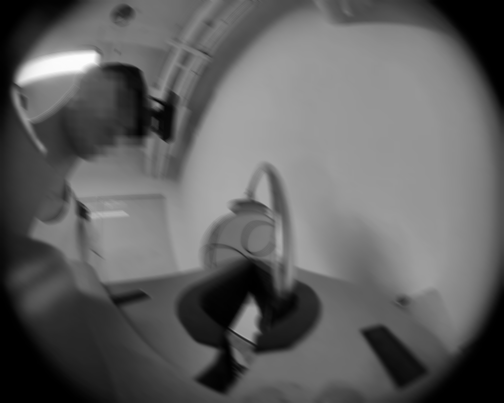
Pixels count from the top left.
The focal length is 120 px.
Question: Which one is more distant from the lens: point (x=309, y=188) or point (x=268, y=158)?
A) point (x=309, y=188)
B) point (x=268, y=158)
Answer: B

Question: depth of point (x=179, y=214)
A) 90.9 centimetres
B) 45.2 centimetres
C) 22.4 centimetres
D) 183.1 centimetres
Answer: D

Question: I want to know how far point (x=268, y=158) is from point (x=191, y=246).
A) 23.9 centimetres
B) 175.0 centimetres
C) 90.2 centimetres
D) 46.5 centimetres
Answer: B

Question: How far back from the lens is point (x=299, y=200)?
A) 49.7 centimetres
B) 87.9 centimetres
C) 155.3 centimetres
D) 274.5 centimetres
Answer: A

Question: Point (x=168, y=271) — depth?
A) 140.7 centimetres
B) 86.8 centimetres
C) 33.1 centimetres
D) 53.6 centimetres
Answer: A

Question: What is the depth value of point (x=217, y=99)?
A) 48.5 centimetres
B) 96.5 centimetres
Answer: B

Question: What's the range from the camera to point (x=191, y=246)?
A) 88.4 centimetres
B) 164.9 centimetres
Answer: B

